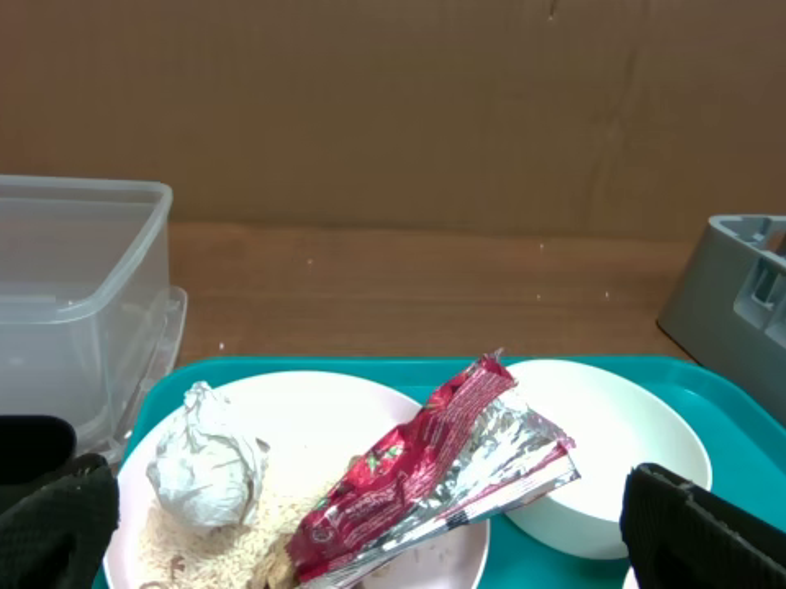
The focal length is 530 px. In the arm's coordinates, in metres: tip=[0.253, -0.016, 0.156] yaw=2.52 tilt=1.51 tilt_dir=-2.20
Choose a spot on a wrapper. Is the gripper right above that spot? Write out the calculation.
Wrapper: pixel (438, 457)
Where the gripper would land: below the picture
Error right in the picture ≈ 0.037 m
Error up in the picture ≈ 0.096 m
Picture right, in the arm's axes = (cos(yaw), sin(yaw)) = (cos(2.52), sin(2.52)) = (-0.813, 0.582)
Picture up, in the arm's axes = (-sin(yaw), cos(yaw)) = (-0.582, -0.813)
Move = error right × picture right + error up × picture up = 0.037 × (-0.813, 0.582) + 0.096 × (-0.582, -0.813) = (-0.086, -0.057) m
Goal = tip + move = (0.253, -0.016) + (-0.086, -0.057) = (0.167, -0.073) m
Length of the move = √((-0.086)² + (-0.057)²) = 0.103 m
Lined up (within 0.02 m)? 0.103 ≥ 0.02, so no
